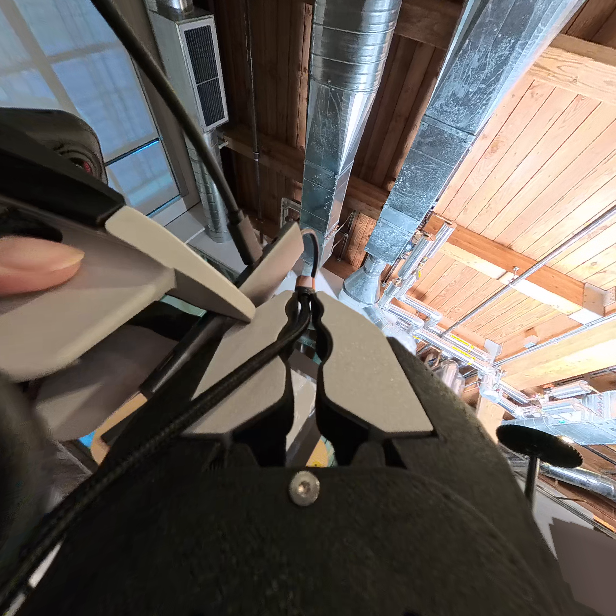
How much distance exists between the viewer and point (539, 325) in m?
2.719

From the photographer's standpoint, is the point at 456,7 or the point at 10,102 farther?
the point at 10,102

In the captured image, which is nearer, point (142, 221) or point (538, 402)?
point (142, 221)

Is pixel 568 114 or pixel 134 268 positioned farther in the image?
pixel 568 114

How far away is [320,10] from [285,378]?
79.06 inches

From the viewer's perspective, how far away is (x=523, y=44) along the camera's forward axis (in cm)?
113.2

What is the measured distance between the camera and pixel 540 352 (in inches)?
98.10

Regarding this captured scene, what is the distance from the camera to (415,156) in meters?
1.682

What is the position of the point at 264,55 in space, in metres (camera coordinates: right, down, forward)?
(-0.396, -2.289, 2.339)

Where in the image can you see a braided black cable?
[233, 376]

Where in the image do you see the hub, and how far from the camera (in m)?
(276,263), 0.139 m

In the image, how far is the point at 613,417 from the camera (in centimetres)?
201.8

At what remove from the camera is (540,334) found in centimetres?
264.5

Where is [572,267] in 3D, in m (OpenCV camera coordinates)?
(2.249, -0.342, 2.194)

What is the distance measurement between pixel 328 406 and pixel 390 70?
267.1cm

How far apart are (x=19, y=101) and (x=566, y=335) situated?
188.74 inches

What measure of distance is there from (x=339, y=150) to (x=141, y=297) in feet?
6.832

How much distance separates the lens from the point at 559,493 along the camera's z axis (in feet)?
12.290

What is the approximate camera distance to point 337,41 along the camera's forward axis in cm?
138.6
